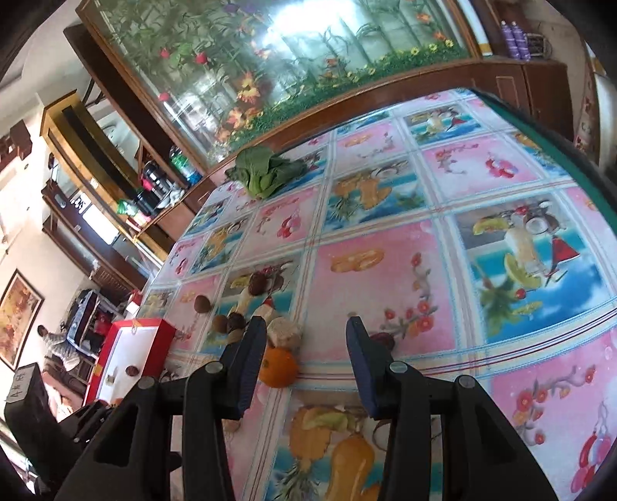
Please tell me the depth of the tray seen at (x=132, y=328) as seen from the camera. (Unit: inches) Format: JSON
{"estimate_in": 14.7}
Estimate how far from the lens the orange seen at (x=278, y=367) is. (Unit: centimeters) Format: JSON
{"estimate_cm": 15.8}
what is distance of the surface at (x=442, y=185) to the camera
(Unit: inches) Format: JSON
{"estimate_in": 8.6}
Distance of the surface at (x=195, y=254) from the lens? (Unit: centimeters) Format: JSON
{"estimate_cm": 46.0}
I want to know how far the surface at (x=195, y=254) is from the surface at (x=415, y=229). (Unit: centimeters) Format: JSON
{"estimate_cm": 42.0}
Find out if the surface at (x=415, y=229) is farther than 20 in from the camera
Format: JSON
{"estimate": false}
